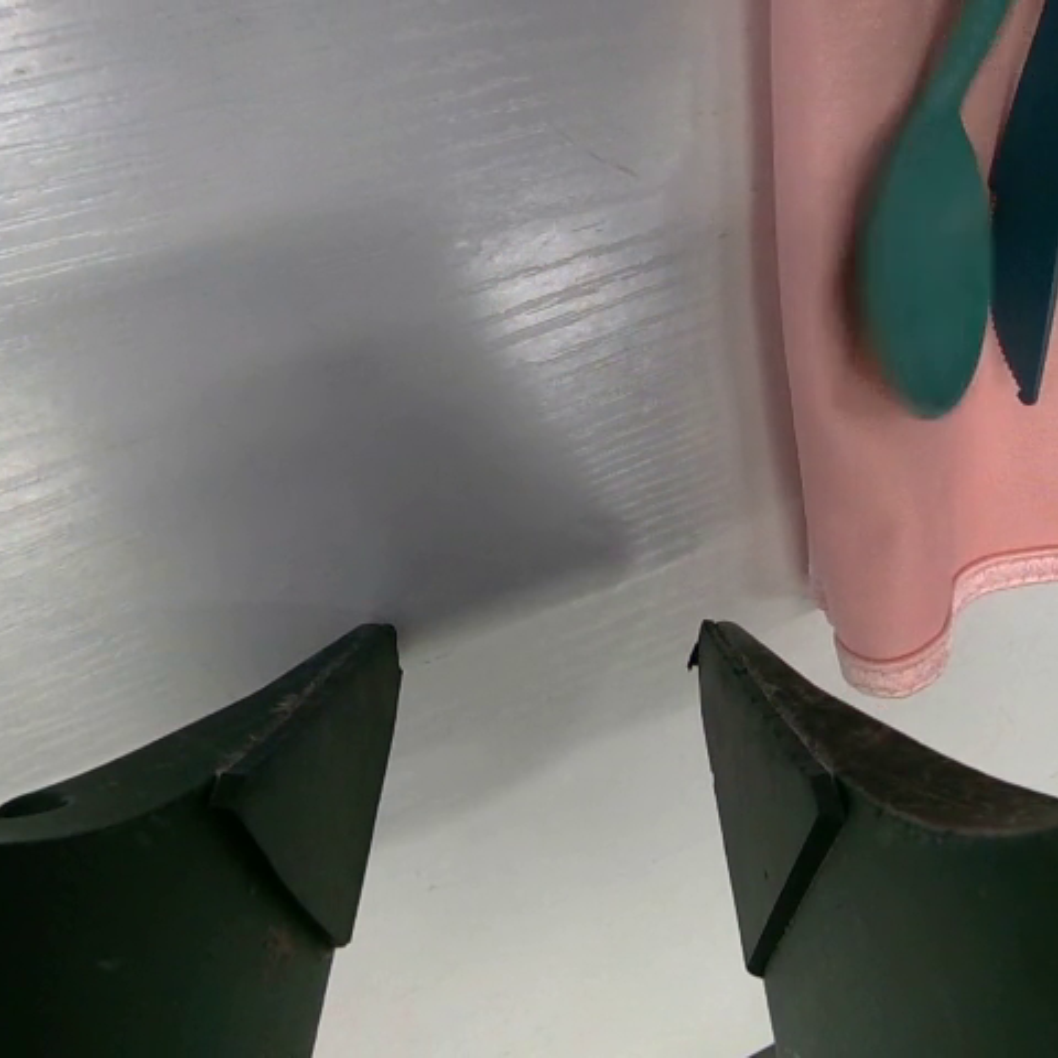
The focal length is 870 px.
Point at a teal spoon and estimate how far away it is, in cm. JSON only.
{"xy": [922, 241], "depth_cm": 13.0}
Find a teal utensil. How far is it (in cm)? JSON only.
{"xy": [1041, 144], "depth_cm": 13.6}
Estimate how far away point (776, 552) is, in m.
0.18
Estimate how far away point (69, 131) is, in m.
0.10
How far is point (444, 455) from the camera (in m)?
0.14
